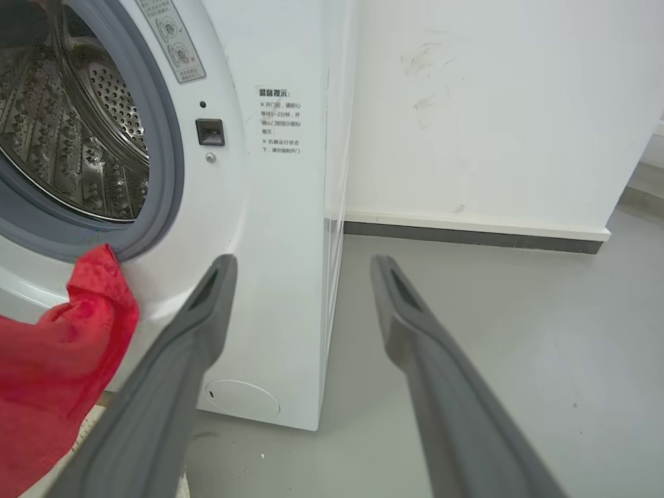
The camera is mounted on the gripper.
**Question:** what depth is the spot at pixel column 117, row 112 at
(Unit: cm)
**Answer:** I'd say 65.6 cm.

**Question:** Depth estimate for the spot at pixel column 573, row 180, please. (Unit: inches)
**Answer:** It's 33.1 in away.

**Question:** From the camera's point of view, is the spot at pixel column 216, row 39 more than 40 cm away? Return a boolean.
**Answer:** False

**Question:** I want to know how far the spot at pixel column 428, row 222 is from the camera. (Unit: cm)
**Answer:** It's roughly 95.2 cm from the lens.

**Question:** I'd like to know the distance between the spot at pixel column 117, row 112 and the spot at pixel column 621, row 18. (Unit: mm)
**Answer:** Around 1003 mm.

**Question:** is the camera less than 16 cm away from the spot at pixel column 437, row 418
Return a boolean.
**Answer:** True

